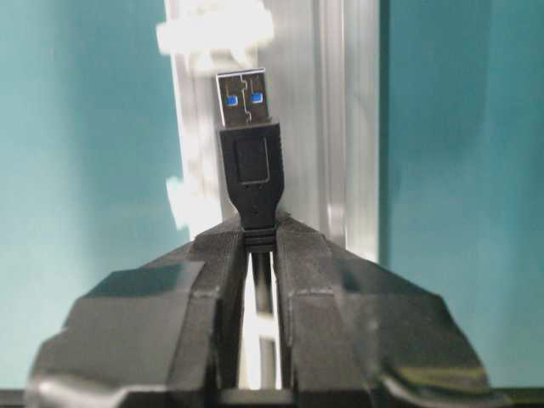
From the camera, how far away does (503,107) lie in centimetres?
19.1

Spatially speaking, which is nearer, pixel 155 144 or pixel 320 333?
pixel 320 333

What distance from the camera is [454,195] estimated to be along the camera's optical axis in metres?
0.200

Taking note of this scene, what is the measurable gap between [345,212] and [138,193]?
0.074m

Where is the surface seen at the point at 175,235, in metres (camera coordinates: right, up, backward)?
(-0.034, -0.009, -0.202)

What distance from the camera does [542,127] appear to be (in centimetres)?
19.4

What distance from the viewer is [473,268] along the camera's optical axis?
209mm

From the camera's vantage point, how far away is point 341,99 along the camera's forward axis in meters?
0.168

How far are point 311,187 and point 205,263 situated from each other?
80mm

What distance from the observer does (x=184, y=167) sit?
0.189 meters

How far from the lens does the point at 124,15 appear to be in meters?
0.178

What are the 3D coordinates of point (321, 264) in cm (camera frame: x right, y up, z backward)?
(1.0, -1.0, -10.2)

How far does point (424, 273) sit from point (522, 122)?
0.064 m

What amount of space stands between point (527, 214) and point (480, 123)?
0.040m

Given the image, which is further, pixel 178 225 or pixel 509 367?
pixel 509 367

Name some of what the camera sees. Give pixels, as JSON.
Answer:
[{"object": "USB cable", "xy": [251, 162]}]

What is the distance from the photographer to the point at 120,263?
0.671 feet
